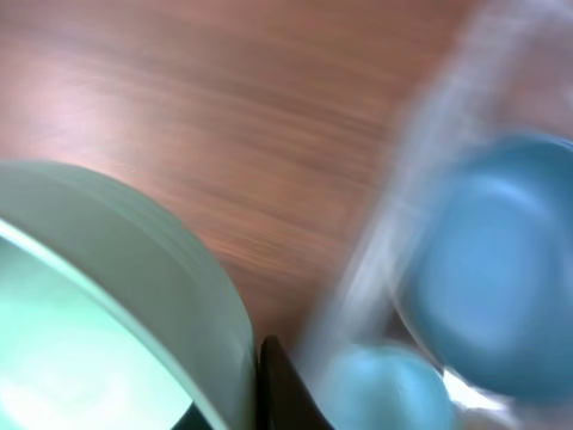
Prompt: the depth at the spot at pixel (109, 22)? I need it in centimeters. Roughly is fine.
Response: Approximately 32 centimeters.

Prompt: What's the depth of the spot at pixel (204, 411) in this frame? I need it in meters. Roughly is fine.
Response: The spot at pixel (204, 411) sits about 0.06 meters away.

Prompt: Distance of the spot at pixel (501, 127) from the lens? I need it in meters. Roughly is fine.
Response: I'd say 0.37 meters.

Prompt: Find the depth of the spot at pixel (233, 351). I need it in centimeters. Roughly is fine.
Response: 8 centimeters from the camera.

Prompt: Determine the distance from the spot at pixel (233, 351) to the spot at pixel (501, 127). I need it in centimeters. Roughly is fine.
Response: Roughly 38 centimeters in a straight line.

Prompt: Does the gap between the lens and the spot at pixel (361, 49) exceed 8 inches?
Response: yes

